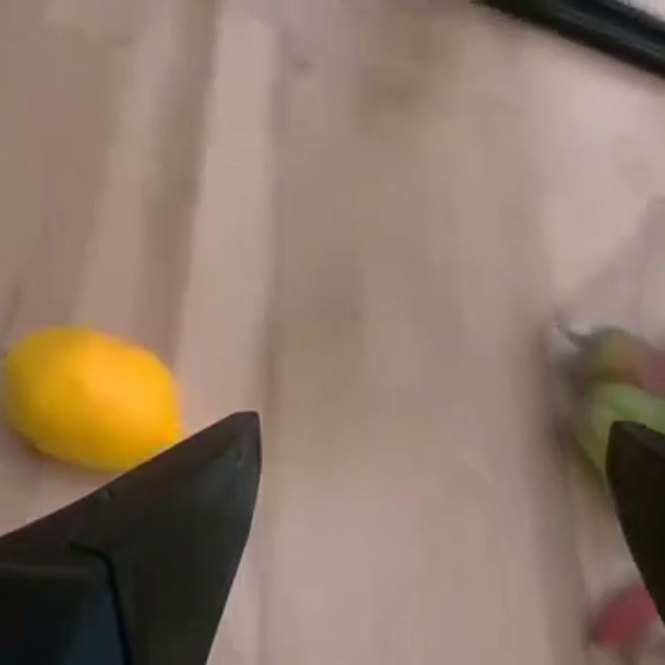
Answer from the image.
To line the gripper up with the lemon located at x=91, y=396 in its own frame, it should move 11.6 centimetres to the left and 4.0 centimetres down.
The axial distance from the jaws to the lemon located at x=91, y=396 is 9.7 centimetres.
